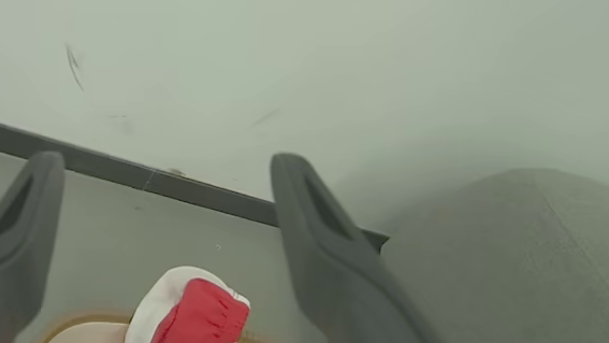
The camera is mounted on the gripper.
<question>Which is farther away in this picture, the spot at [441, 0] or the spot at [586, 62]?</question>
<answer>The spot at [586, 62]</answer>
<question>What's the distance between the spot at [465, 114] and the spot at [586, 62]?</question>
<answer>14.2 centimetres</answer>
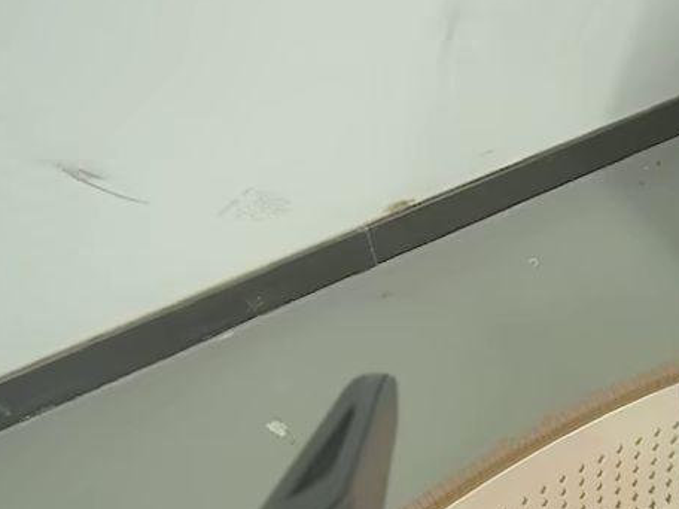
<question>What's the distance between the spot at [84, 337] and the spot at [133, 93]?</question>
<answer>20.5 centimetres</answer>
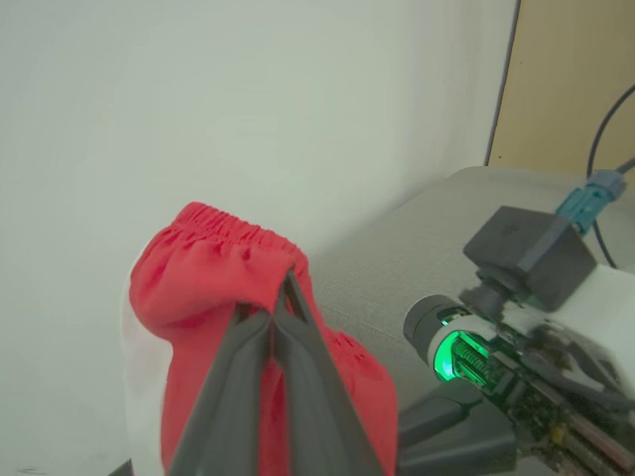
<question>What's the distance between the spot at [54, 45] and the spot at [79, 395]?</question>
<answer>48.2 centimetres</answer>
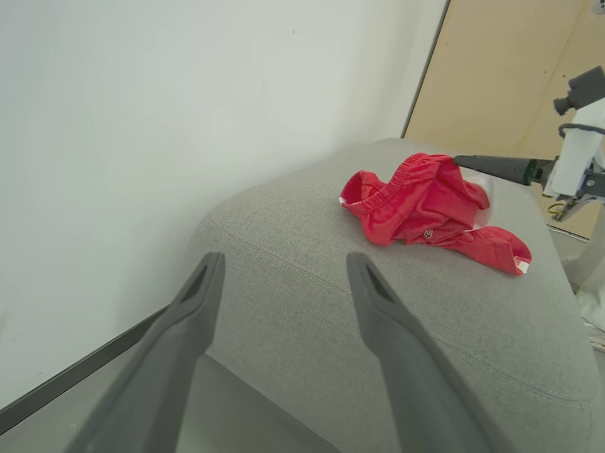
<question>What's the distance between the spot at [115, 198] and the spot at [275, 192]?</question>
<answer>23.7 centimetres</answer>
